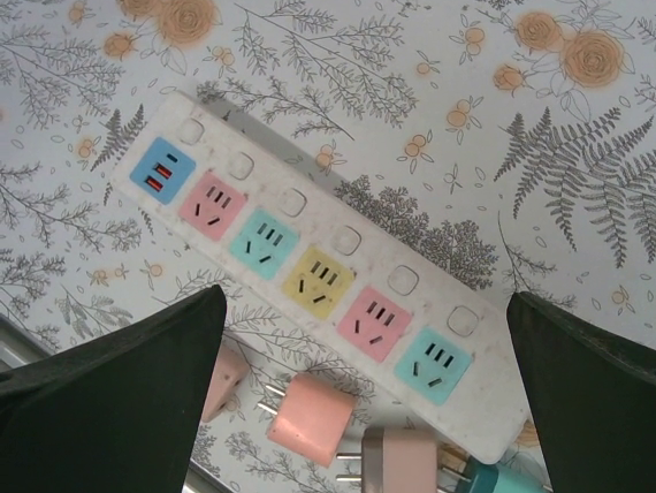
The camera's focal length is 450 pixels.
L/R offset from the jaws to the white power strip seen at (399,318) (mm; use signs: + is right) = 19
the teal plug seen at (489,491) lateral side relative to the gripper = right
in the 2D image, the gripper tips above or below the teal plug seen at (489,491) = above
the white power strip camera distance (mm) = 268
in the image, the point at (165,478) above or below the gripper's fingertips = below
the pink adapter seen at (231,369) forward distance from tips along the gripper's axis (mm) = 38
